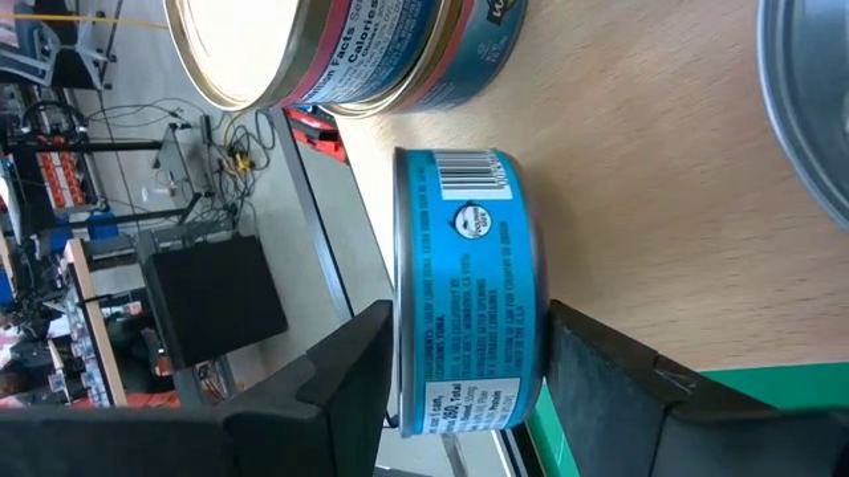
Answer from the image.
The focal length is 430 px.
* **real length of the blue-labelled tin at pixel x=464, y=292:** 70 mm
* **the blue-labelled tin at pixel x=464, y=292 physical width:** 34 mm
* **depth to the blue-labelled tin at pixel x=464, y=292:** 93 mm
